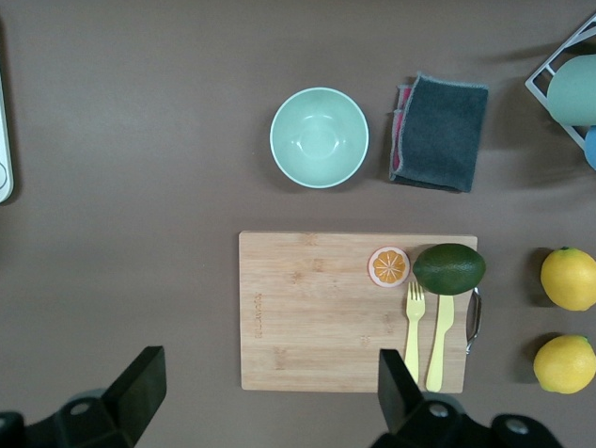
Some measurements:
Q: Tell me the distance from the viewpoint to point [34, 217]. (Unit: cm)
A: 52.1 cm.
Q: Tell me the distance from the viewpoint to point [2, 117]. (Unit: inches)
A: 19.5 in.
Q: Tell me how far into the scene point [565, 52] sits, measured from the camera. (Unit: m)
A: 0.470 m.
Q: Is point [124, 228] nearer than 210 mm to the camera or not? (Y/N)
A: N.
